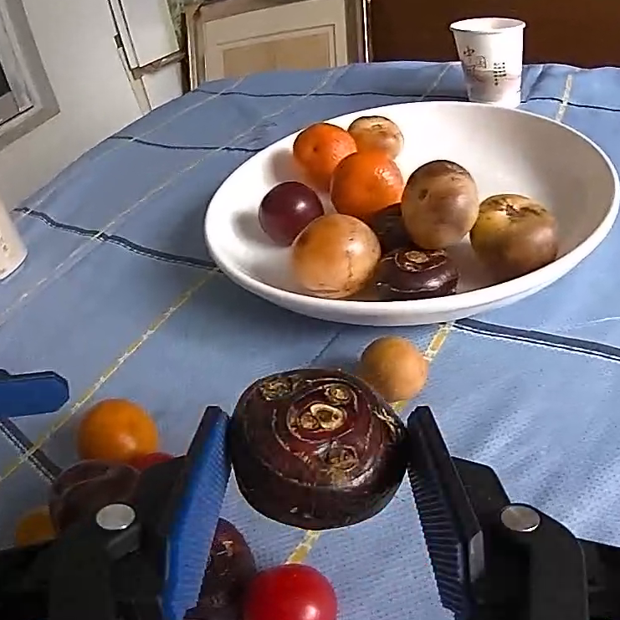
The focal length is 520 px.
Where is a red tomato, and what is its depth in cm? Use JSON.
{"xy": [290, 607], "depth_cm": 13.4}
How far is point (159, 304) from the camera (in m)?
0.317
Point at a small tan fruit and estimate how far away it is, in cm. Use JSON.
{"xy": [393, 369], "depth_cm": 20.8}
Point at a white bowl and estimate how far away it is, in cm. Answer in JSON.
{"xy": [561, 156], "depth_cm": 31.9}
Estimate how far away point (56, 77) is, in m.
1.281
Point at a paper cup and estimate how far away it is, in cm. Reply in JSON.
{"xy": [487, 59], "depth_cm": 43.1}
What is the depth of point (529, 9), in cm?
105.6
